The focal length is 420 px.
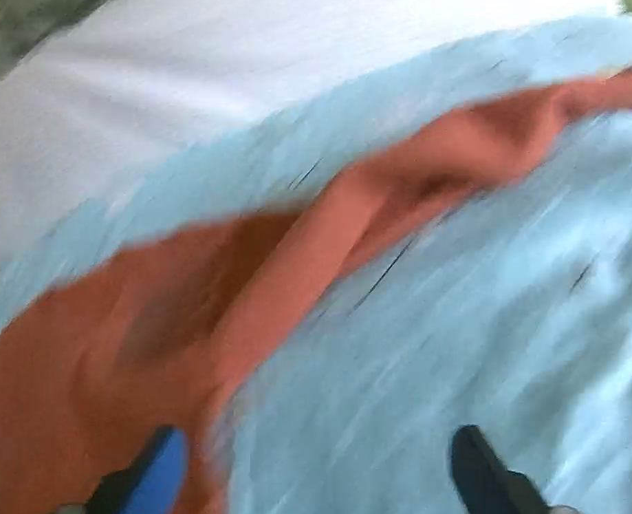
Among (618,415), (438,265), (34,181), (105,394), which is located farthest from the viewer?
(34,181)

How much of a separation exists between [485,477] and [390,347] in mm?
126

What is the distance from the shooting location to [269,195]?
0.369m

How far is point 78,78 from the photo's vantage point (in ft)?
1.545

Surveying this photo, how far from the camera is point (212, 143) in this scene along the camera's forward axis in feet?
1.716

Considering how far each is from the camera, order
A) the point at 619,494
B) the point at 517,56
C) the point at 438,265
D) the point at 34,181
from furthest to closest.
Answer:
the point at 34,181 > the point at 517,56 > the point at 438,265 > the point at 619,494

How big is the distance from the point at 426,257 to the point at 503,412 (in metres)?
0.108

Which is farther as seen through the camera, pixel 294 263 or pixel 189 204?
pixel 189 204

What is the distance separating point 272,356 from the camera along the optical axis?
0.793 ft

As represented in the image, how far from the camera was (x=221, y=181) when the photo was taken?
1.448 feet

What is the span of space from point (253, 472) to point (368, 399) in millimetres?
67

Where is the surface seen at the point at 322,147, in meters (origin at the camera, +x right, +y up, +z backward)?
(0.006, 0.101, -0.383)

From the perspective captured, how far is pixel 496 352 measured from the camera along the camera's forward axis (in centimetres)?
17.5

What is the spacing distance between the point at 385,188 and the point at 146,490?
8.84 inches

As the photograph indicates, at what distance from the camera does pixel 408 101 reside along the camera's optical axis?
0.368 m

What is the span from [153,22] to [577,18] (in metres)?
0.506

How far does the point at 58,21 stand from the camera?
41.6cm

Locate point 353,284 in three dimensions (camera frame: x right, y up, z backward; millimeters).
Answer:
(22, -16, -254)

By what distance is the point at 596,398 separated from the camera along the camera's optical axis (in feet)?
0.435

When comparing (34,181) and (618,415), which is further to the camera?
(34,181)

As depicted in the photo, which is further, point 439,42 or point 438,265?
point 439,42

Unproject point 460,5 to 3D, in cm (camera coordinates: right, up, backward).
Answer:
(17.2, 31.6, -43.5)

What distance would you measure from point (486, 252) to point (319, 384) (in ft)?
0.375
